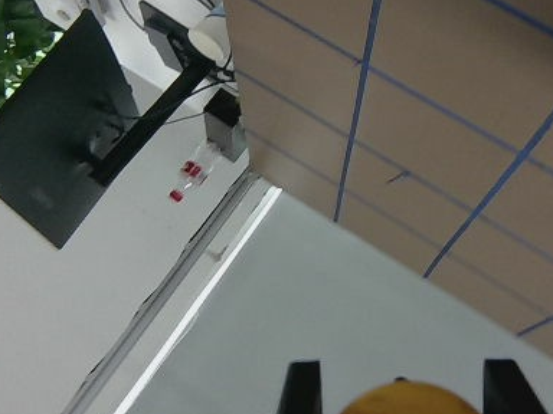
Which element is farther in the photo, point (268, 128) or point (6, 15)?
point (6, 15)

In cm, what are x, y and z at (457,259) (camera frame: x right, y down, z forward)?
(35.9, 10.6, 130.8)

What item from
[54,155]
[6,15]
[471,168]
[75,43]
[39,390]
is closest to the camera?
[471,168]

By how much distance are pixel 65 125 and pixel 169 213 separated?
144.7 centimetres

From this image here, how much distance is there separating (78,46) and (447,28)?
0.682m

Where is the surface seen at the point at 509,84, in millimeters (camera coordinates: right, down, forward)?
(262, -138, 721)

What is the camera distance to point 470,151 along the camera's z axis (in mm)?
905

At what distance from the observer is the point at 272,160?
1461 millimetres

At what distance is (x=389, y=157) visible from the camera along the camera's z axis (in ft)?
3.562

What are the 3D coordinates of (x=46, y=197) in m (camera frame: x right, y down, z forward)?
(-0.427, -0.020, 1.314)

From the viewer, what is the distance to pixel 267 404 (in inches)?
98.80

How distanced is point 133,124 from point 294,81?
0.522m

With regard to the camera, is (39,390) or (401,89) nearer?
(401,89)

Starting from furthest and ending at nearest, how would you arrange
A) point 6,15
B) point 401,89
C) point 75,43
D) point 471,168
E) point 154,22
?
point 6,15 > point 154,22 > point 75,43 > point 471,168 > point 401,89

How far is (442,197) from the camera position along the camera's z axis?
109.6 centimetres

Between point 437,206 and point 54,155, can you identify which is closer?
point 437,206

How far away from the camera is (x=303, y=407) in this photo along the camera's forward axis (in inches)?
5.42

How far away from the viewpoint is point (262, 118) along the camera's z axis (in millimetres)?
1280

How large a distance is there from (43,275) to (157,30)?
155.7 centimetres

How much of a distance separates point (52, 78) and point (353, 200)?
24.01 inches

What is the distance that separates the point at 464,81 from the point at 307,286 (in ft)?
6.268

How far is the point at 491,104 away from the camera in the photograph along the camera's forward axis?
2.540ft

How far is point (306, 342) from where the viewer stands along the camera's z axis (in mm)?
2559
